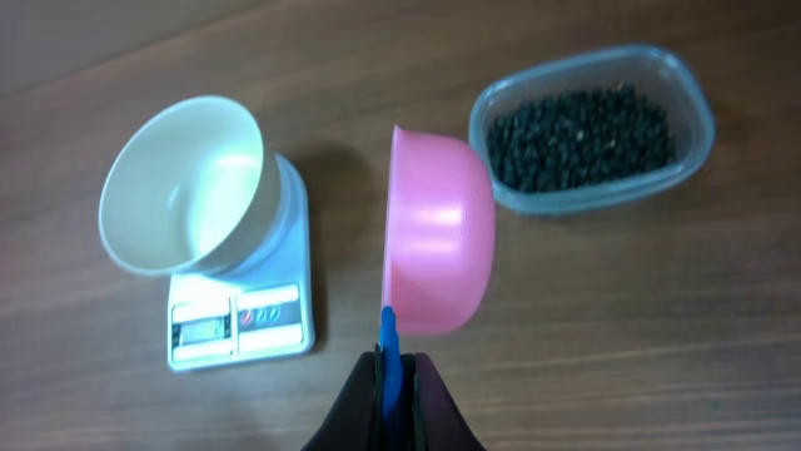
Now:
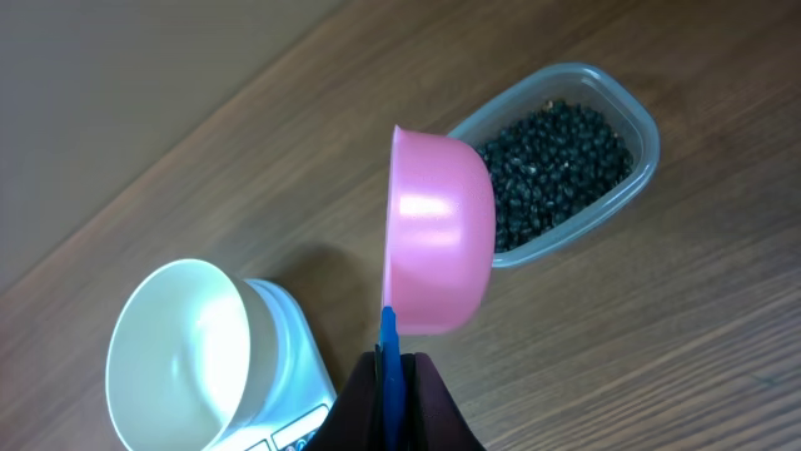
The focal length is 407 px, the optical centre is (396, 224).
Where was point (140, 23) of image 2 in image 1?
out of view
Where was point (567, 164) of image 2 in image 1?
[613, 144]
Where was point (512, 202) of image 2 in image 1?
[548, 159]
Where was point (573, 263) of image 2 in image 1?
[578, 243]
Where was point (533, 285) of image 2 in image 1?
[533, 248]
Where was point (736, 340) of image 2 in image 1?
[700, 359]
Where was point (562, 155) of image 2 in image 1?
[612, 135]
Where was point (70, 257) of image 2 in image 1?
[105, 78]
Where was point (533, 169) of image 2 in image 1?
[580, 136]
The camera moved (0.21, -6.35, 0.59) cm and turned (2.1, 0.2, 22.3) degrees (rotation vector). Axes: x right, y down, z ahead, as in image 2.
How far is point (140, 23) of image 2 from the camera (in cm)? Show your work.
Match in image 1: out of view, so can't triangulate
Depth by eye ~ 42.0 cm
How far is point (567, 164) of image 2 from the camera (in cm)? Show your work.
Match in image 1: (613, 144)
Lens distortion: small
With the camera's turn undone = (613, 144) rotated by (-2.1, -0.2, -22.3) degrees = (566, 84)
Parallax in y = 84 - 164 = -80 px
Pixels from centre = 84 - 224 = -140 px
Depth = (focal length * move down - pixels from centre * move ahead) / parallax = (407 * (-6.35) - (-140) * 0.59) / (-80) = (-2584.45 - (-82.6)) / (-80) = -2501.85 / (-80) = 31.3 cm
